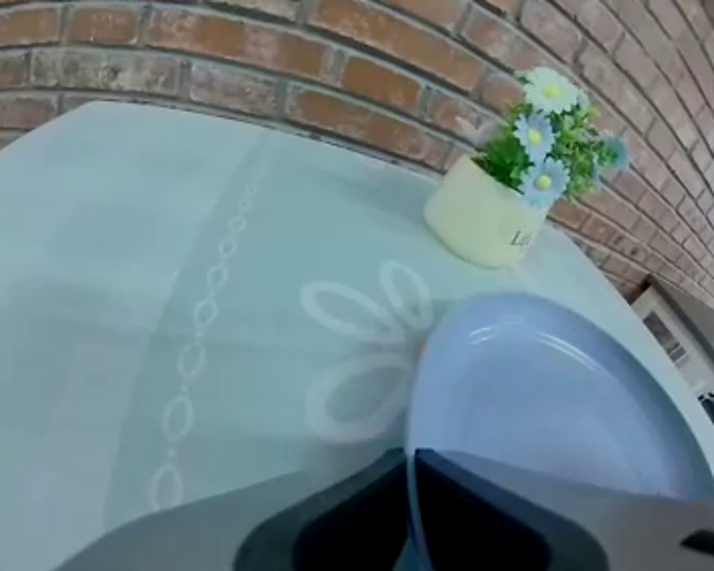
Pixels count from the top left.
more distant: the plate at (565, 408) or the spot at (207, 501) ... the plate at (565, 408)
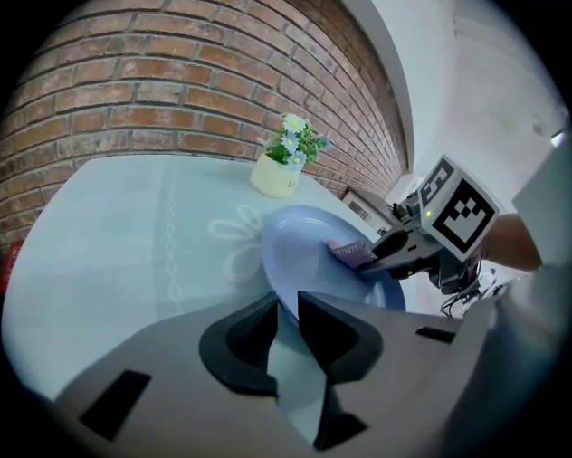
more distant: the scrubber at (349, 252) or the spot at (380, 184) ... the spot at (380, 184)
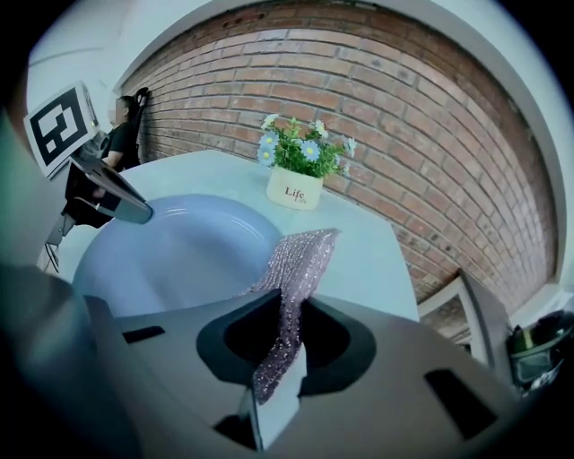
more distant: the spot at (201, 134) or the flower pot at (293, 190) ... the spot at (201, 134)
